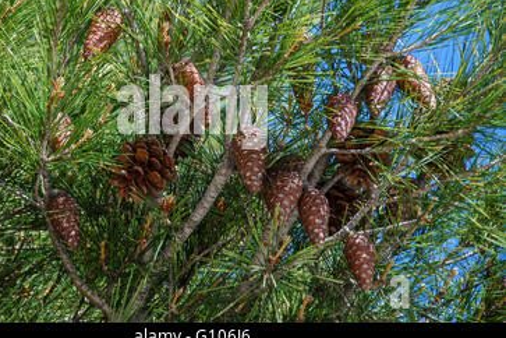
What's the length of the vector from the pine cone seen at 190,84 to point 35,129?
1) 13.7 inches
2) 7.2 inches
2
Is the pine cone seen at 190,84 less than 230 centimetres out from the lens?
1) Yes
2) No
1
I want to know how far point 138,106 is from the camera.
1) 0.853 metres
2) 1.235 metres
2
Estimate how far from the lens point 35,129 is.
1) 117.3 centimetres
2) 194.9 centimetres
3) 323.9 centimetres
1
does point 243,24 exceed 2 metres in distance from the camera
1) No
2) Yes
1
